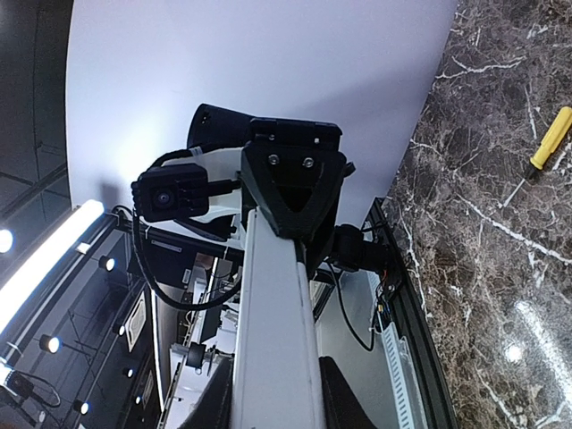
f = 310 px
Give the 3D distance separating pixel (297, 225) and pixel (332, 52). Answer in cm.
Approximately 58.9 centimeters.
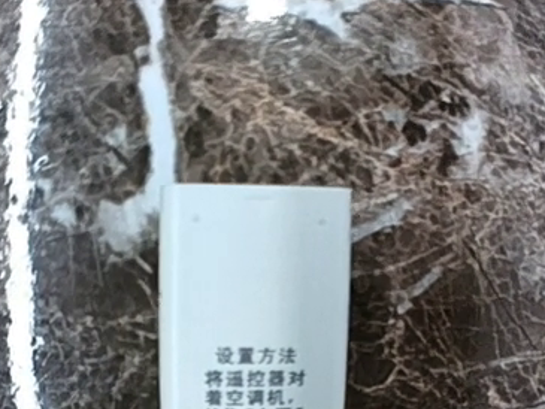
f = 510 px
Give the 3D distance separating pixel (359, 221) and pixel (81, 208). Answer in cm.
Approximately 5.7 centimeters.
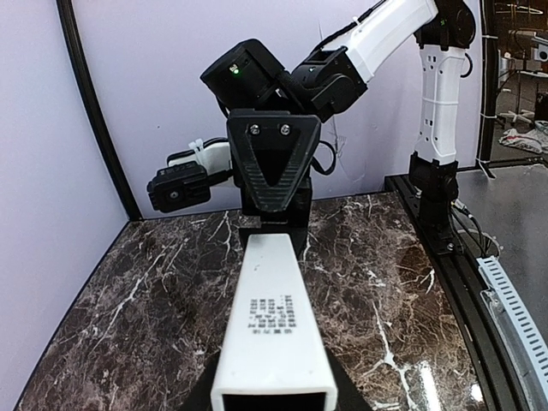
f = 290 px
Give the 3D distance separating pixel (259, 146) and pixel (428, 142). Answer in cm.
Approximately 36.0 centimeters.
